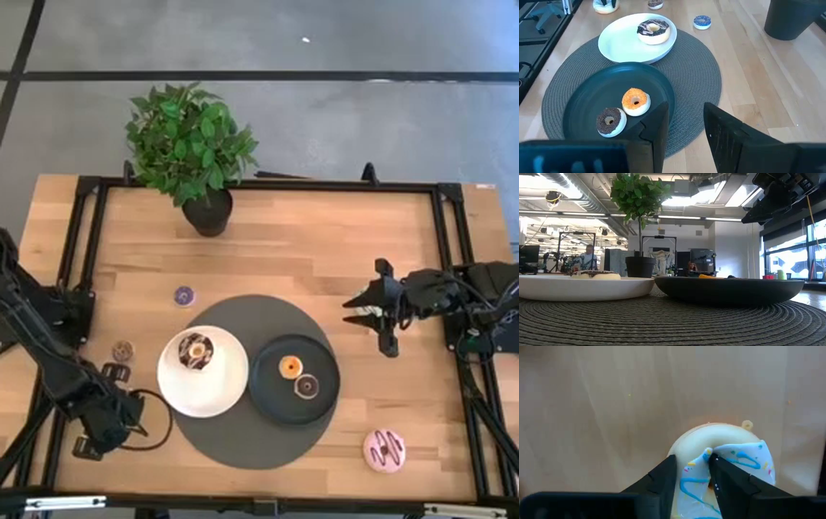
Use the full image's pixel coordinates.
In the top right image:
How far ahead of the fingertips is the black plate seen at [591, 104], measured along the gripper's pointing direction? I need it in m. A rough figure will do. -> The black plate seen at [591, 104] is 0.16 m ahead.
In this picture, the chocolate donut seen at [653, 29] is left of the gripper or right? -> It's left for the chocolate donut seen at [653, 29].
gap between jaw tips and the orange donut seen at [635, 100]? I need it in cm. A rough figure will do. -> The orange donut seen at [635, 100] is 18 cm away.
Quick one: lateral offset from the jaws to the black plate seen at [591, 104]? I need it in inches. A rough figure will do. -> That's 6 in to the left.
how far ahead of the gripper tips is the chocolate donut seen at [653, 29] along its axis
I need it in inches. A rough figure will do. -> The chocolate donut seen at [653, 29]: 12 in.
